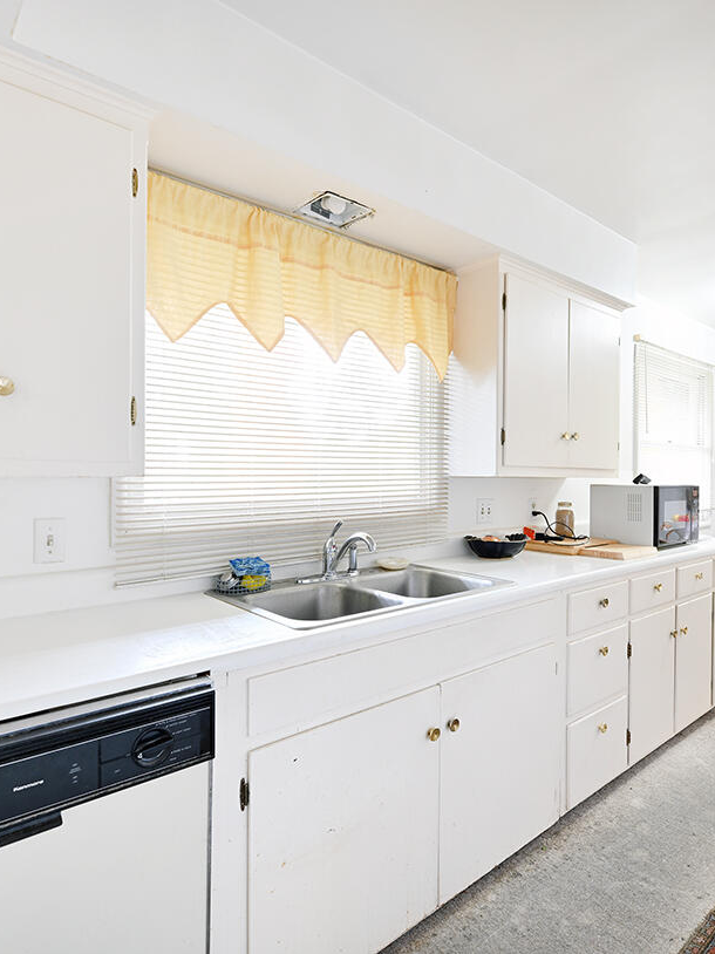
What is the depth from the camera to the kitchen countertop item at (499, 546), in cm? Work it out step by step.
Edge pixels: (465, 544), (526, 542)
True size across the view ≈ 26.5 cm
Size in the image = √((526 - 465)² + (544 - 542)²) = 61 px
Focal length ≈ 560 px
Distance from the camera = focal length · true size / size in the image = 560 · 26.5 / 61 = 243.3 cm
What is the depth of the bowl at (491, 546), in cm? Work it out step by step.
Edge pixels: (465, 544), (526, 542)
True size across the view ≈ 26.7 cm
Size in the image = √((526 - 465)² + (544 - 542)²) = 61 px
Distance from the camera = focal length · true size / size in the image = 560 · 26.7 / 61 = 245.1 cm
